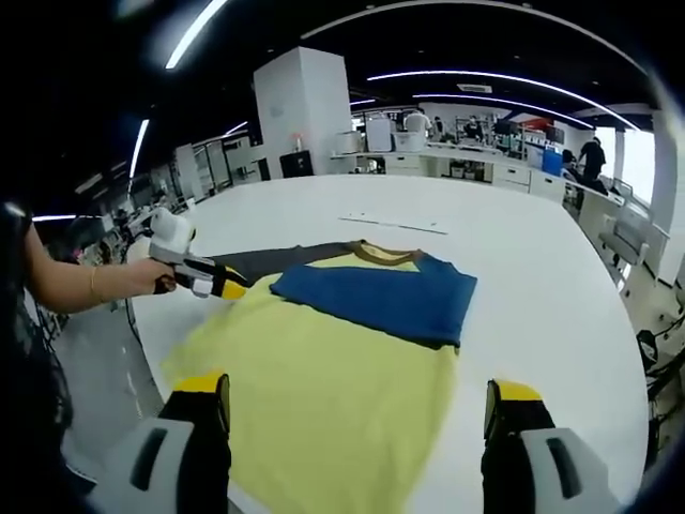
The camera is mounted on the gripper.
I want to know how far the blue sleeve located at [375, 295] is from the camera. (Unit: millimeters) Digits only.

322

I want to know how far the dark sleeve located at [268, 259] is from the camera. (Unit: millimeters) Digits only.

459

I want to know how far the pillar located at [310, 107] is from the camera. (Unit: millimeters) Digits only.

2252

